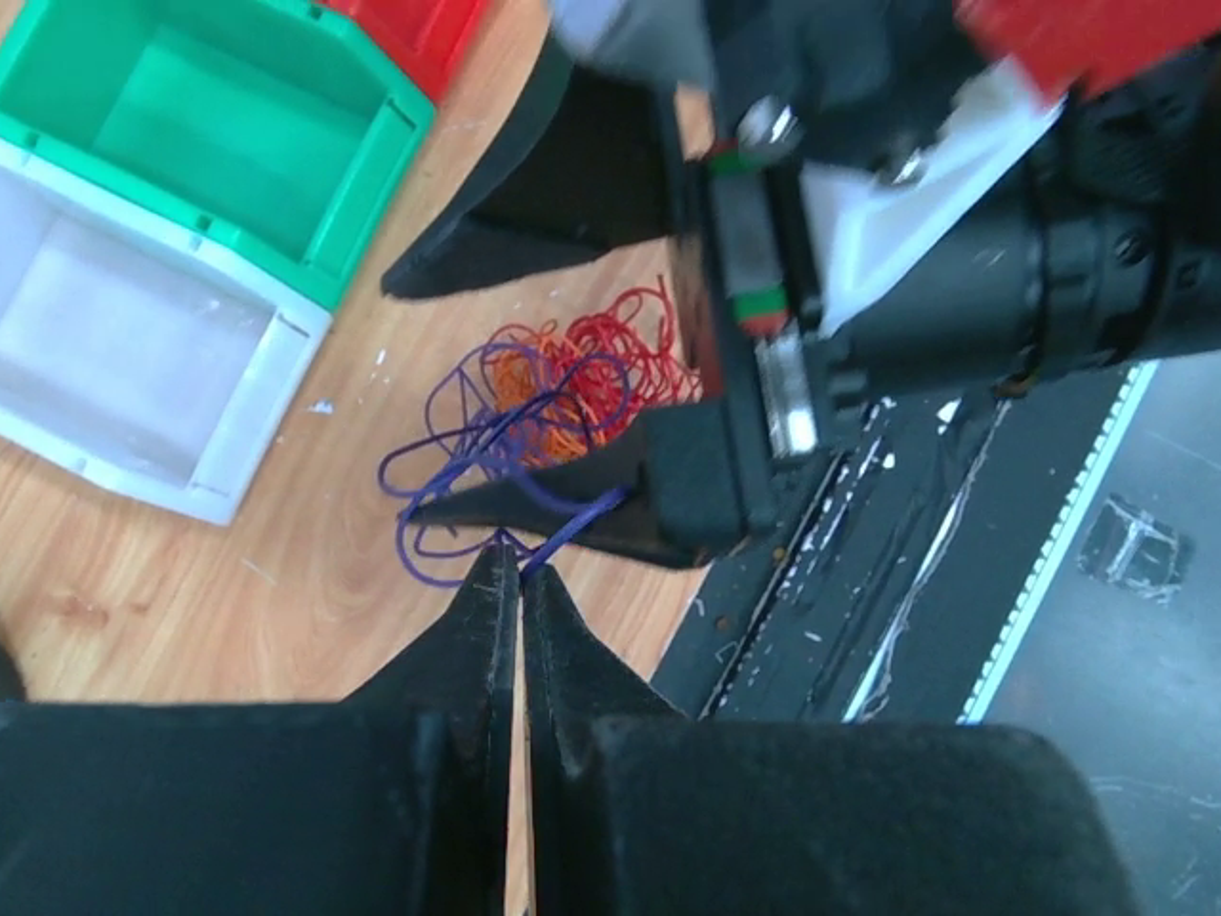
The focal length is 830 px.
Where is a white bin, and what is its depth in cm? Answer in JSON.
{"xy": [79, 325], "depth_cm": 44.5}
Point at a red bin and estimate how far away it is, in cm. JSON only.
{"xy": [422, 42], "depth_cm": 41.1}
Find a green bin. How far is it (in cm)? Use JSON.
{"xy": [226, 105], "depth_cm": 45.4}
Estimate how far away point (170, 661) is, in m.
0.437
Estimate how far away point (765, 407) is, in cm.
12.4
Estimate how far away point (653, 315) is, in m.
0.455
